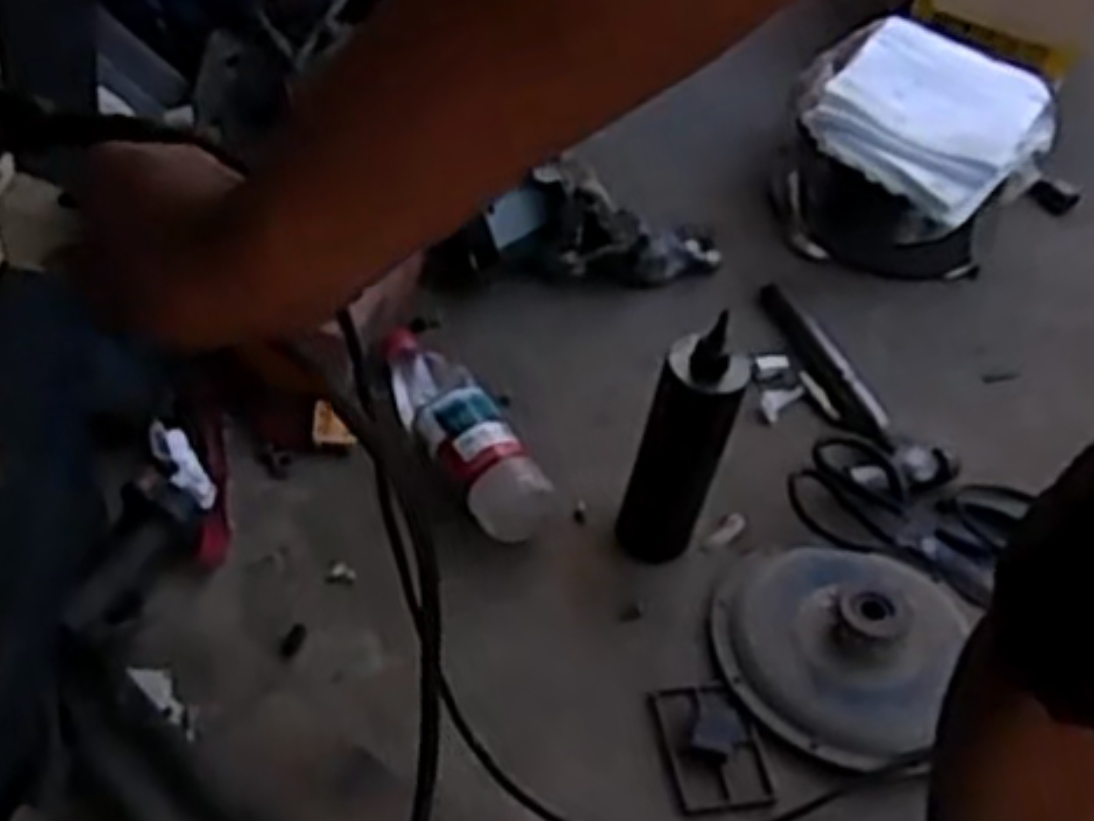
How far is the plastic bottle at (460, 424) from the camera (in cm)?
118.8
